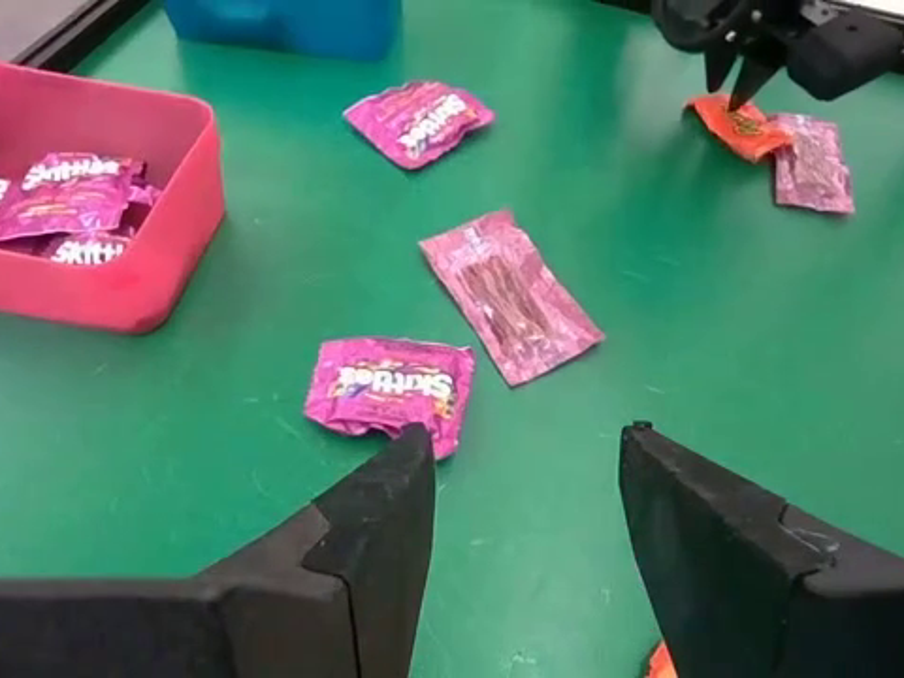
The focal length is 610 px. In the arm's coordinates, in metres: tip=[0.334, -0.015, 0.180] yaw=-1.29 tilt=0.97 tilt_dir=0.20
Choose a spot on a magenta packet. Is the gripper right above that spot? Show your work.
Magenta packet: at (530, 321)
Going straight down, the gripper lands at: (449, 638)
Gap right in the picture: about 0.042 m
Gap up in the picture: about 0.165 m
Picture right, in the arm's axes = (cos(yaw), sin(yaw)) = (cos(-1.29), sin(-1.29)) = (0.277, -0.961)
Picture up, in the arm's axes = (-sin(yaw), cos(yaw)) = (0.961, 0.277)
Move = gap right * picture right + gap up * picture up = 0.042 * (0.277, -0.961) + 0.165 * (0.961, 0.277) = (0.170, 0.005) m
Target = tip + move = (0.334, -0.015) + (0.170, 0.005) = (0.504, -0.010) m
Distance to move = sqrt(0.170^2 + 0.005^2) = 0.170 m
Lined up (within 0.02 m)? 0.170 >= 0.02, so no
